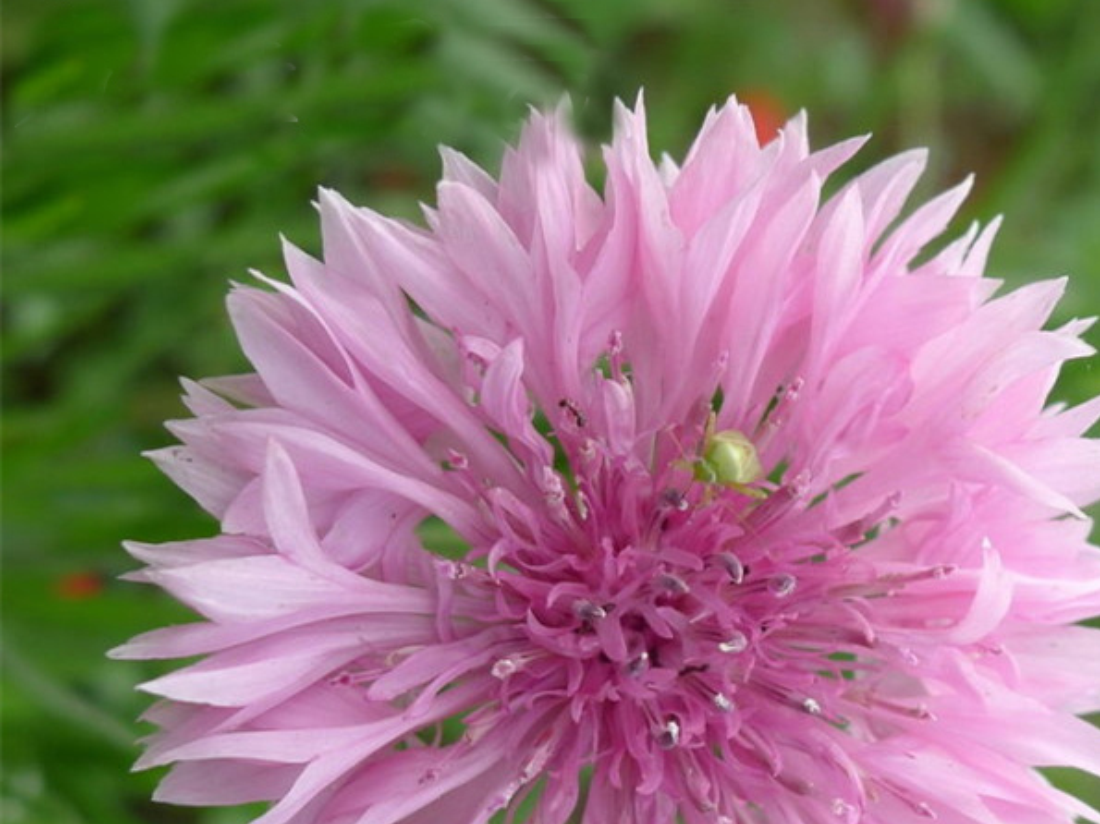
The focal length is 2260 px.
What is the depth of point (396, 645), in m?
0.092
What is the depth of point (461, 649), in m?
0.092
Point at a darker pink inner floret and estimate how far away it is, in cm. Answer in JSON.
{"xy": [672, 627], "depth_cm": 9.5}
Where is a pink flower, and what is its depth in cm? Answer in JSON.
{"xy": [646, 619], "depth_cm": 9.5}
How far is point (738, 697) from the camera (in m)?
0.095
